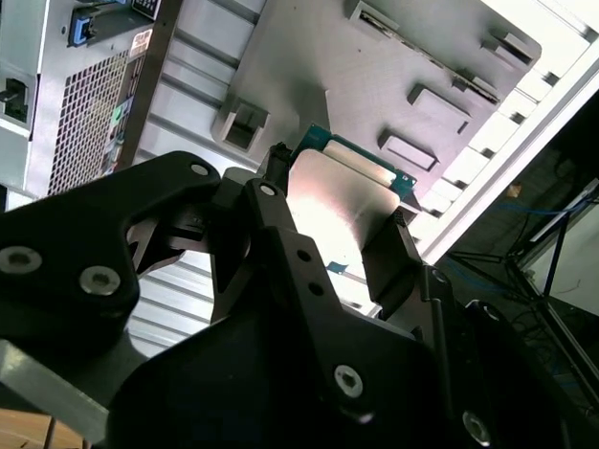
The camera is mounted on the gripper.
Question: Need depth of the cpu at column 343, row 201 from the camera.
Answer: 15.2 centimetres.

Question: Say which is more distant from the camera: pixel column 223, row 322 or pixel column 548, row 27.
Answer: Pixel column 548, row 27.

Question: Camera-to-pixel column 24, row 421 range?
Answer: 87.2 centimetres.

Question: what is the distance from camera to pixel column 560, row 195 minus the distance to pixel column 591, row 90
Answer: 101.4 centimetres.

Question: Guess how far pixel column 474, row 125 is from the lens.
Answer: 34.5 centimetres.

Question: How far is pixel column 536, row 190 from me, looking through this camera?
Answer: 134.5 centimetres.

